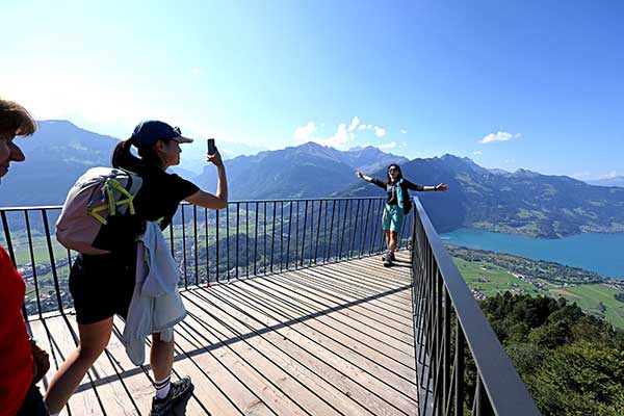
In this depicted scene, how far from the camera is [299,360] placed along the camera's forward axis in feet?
8.27

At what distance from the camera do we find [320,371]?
2391 mm

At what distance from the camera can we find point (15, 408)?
85 centimetres

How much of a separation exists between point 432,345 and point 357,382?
28.3 inches

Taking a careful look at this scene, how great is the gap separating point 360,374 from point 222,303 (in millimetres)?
1851

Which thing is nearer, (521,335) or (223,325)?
(223,325)

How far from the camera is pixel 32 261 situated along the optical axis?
3041mm

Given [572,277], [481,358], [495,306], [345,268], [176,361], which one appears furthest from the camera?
[572,277]

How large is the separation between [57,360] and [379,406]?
2.44 m

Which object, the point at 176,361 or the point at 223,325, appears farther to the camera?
the point at 223,325

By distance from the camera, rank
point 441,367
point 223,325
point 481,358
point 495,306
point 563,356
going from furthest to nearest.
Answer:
point 495,306, point 563,356, point 223,325, point 441,367, point 481,358

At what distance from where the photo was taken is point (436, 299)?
1.64m

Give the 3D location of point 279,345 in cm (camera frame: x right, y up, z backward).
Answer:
(-30, -125, -272)

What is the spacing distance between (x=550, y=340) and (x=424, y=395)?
29.1m

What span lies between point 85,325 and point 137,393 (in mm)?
932

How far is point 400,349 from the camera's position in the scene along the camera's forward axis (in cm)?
277

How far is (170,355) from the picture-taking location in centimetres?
168

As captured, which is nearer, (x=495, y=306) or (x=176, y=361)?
(x=176, y=361)

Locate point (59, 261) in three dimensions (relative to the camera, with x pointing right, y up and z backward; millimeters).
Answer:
(-37150, -7890, -44344)

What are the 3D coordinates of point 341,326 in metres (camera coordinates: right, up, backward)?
(0.31, -1.24, -3.16)

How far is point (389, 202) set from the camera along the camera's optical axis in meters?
5.27

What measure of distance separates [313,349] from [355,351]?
376 mm

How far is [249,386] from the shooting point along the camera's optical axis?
219cm
